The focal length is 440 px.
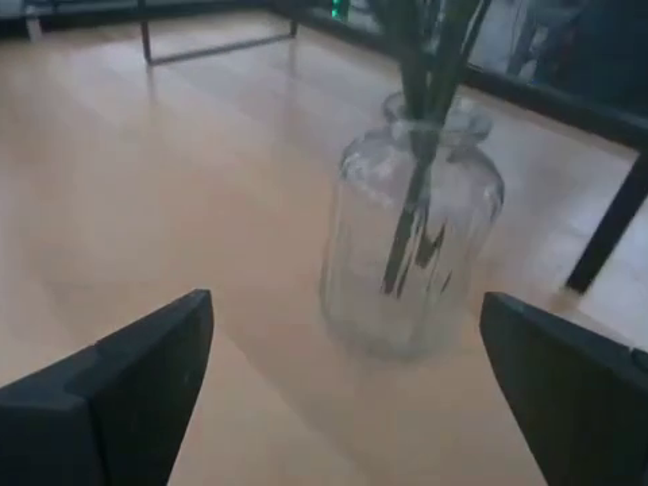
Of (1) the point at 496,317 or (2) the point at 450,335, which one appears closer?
(1) the point at 496,317

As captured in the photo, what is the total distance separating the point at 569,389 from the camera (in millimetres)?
79

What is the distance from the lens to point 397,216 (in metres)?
0.148

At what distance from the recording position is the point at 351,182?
6.01 inches

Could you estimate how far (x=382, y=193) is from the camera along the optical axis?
5.75 inches

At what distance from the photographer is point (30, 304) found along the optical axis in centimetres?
18.6

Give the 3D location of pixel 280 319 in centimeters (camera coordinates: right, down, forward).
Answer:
(-2.0, 3.4, 19.8)

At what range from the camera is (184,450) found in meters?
0.149

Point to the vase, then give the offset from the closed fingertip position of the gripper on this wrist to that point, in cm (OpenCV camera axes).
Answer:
[411,236], offset (2.3, -2.0, 4.2)

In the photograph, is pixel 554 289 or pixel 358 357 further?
pixel 554 289

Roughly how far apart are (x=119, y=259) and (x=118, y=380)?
167 mm

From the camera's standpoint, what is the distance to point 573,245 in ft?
0.880

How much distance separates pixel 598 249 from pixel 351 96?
0.256 meters

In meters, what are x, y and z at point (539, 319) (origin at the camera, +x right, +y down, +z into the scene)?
(0.043, 0.015, 0.089)

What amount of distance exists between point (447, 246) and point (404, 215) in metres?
0.020

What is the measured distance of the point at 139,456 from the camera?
6.9 centimetres

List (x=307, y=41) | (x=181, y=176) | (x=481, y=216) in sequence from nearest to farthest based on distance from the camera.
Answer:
(x=481, y=216) < (x=181, y=176) < (x=307, y=41)

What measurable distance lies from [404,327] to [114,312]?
12.7 centimetres
